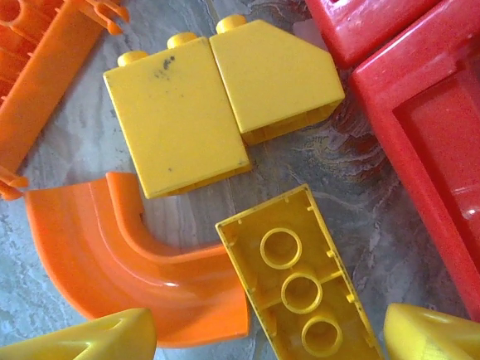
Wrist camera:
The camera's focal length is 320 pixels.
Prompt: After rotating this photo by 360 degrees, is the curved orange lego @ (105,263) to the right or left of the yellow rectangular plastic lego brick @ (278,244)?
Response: left

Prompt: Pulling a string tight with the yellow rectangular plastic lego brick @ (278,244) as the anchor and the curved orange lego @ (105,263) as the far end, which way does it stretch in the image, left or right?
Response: left

